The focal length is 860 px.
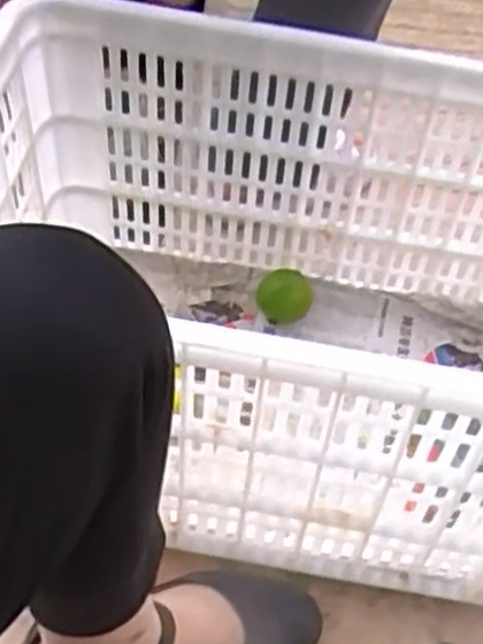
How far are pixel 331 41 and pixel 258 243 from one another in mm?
237

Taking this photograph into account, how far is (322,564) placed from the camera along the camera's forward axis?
738 mm

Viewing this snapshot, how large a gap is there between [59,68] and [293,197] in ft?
0.826

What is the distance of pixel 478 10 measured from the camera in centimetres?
146.6

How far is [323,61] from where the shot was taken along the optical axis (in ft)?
2.465

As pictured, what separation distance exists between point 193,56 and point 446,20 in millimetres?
811

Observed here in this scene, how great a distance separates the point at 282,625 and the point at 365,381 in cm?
28.2

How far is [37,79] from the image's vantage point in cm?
80.5

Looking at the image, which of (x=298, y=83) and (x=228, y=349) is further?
(x=298, y=83)

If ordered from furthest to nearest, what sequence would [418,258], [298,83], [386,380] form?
[418,258]
[298,83]
[386,380]

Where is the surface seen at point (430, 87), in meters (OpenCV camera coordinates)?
(0.165, -0.203, 0.751)

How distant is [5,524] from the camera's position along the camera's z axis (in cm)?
35.4

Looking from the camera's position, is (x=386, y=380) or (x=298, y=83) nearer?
(x=386, y=380)

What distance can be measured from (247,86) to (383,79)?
0.395ft

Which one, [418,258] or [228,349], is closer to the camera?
[228,349]

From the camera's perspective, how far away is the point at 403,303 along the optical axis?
36.61 inches

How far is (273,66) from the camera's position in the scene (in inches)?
29.77

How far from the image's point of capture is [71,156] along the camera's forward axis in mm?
870

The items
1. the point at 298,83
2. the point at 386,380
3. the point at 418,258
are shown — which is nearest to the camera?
the point at 386,380

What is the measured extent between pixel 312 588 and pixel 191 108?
44.9 cm

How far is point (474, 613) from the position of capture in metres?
0.732

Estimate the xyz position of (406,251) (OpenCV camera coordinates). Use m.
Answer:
(0.173, -0.073, 0.897)

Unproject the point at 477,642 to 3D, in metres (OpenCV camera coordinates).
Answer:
(0.203, 0.275, 0.717)
